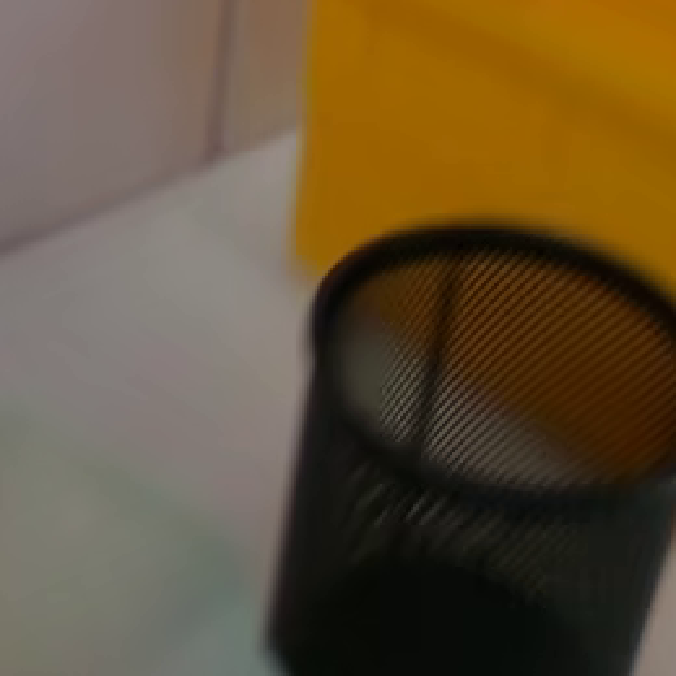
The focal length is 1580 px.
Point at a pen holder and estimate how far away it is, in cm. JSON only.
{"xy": [513, 401], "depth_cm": 36.6}
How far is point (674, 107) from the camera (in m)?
0.375
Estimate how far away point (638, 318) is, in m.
0.342
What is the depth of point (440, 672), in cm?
30.5
